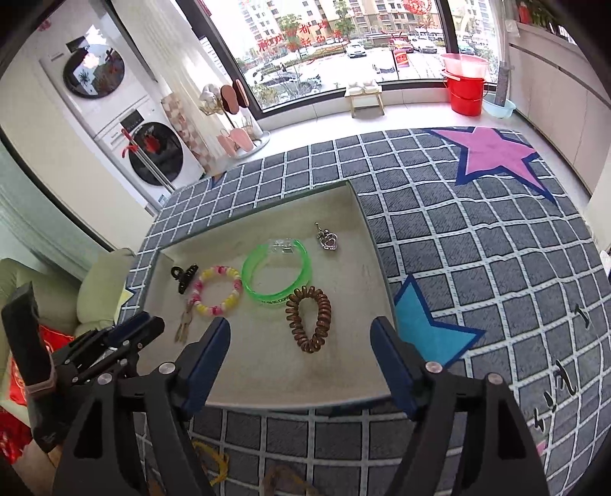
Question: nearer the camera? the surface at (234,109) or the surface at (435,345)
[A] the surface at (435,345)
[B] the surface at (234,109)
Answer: A

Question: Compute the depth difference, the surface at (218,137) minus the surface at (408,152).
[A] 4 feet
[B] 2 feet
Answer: A

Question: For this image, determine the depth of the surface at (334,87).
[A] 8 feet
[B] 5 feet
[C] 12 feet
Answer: B

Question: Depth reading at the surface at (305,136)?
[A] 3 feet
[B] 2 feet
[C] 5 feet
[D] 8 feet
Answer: C

